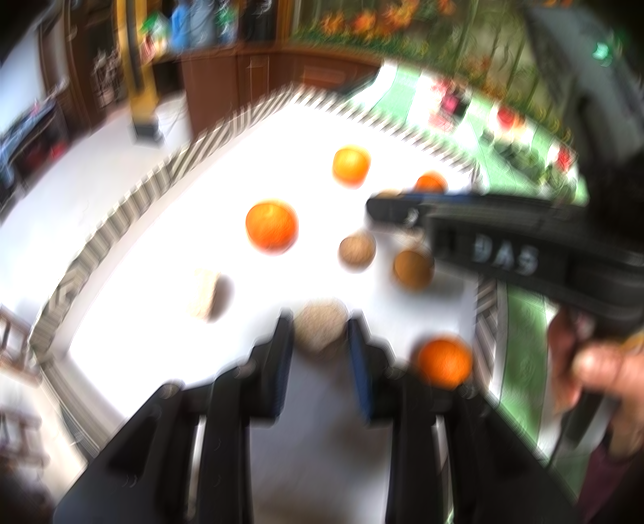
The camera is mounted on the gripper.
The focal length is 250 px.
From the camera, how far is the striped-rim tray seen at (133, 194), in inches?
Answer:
4.5
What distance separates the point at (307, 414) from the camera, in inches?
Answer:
4.2
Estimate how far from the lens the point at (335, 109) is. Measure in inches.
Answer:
9.2
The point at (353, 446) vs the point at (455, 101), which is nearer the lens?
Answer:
point at (353, 446)
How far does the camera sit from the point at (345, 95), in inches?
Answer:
13.4
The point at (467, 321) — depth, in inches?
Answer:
5.5
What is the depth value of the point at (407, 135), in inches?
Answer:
8.8
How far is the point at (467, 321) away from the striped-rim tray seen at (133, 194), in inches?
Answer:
8.9
